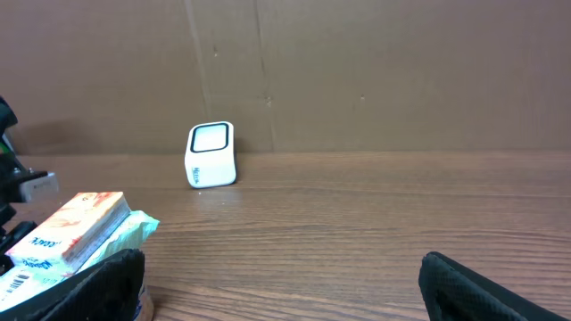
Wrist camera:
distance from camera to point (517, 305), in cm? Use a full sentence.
The depth of point (517, 305) is 6.0cm.
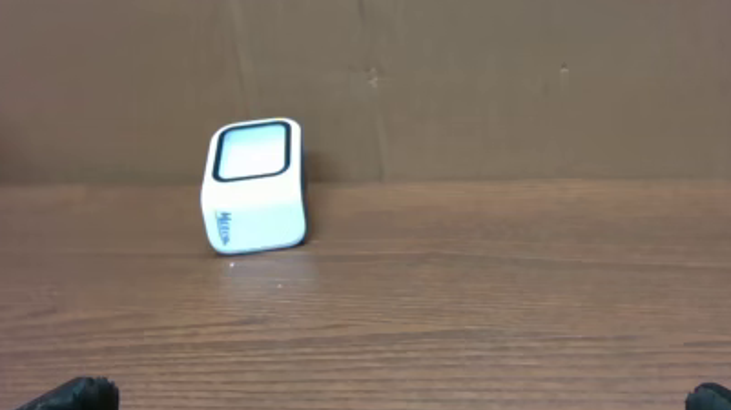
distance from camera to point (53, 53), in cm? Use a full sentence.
The depth of point (53, 53) is 71.6cm.
